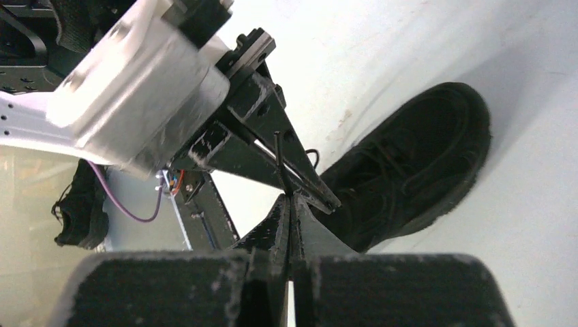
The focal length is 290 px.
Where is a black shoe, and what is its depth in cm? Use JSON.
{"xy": [400, 180], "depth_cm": 25.6}
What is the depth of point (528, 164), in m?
0.257
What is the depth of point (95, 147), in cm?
8.1
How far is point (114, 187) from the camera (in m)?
0.868
